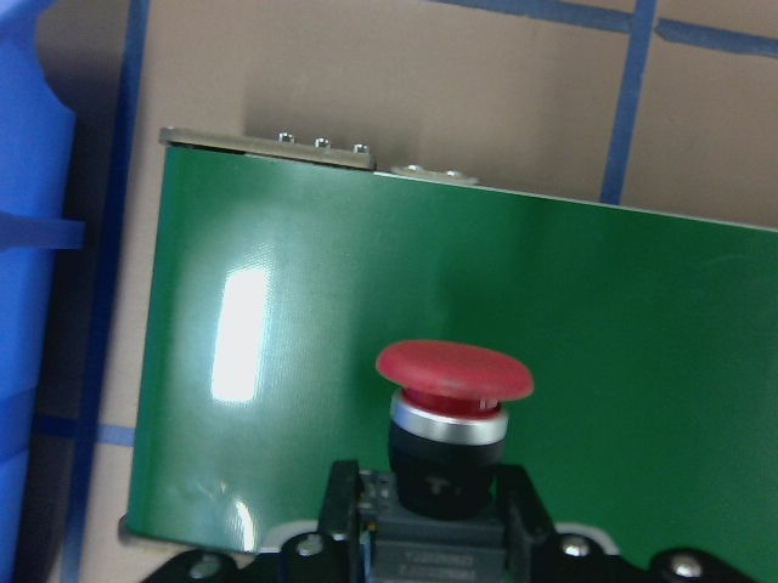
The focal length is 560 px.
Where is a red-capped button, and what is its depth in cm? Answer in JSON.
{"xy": [455, 379], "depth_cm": 14.1}
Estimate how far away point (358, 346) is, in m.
0.21
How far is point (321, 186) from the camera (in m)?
0.20
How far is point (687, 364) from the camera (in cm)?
20.6
